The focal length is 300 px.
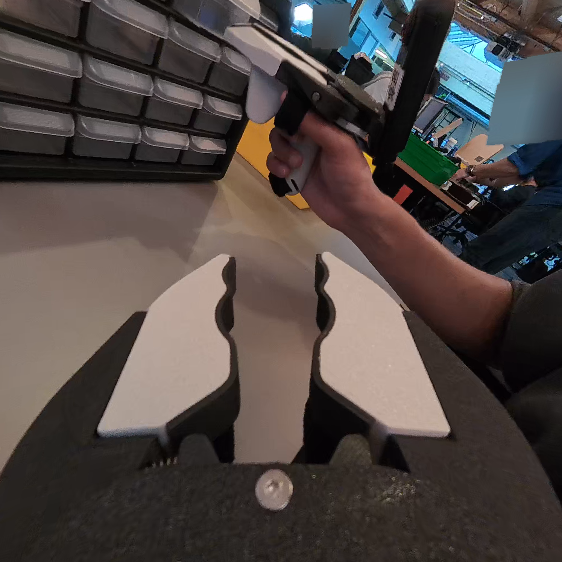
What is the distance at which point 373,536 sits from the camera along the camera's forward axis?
4.4 cm

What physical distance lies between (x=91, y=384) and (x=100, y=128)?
27.5 centimetres

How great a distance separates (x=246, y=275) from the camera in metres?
0.316

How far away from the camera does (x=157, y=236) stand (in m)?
0.288

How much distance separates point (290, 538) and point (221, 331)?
51mm

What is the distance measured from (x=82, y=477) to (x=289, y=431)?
18.3 cm

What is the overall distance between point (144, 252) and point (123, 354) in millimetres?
208

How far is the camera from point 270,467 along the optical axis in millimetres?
52

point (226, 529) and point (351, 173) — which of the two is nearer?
point (226, 529)

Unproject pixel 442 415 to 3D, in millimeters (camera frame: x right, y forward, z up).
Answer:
(34, 65, -28)

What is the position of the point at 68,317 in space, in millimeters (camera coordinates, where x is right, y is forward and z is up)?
(-137, 192, -22)

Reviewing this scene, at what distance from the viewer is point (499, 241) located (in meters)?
1.628

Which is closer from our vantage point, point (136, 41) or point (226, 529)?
point (226, 529)

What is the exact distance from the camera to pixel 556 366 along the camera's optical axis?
31.2 cm

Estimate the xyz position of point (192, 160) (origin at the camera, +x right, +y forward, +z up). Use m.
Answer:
(-0.112, 0.374, 0.152)

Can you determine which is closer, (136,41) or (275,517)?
(275,517)

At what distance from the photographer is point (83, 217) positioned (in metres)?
0.258

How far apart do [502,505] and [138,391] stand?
73 mm

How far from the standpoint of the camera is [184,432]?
0.210 feet

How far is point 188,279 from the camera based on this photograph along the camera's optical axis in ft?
0.351

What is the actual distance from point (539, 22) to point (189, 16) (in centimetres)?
725.4
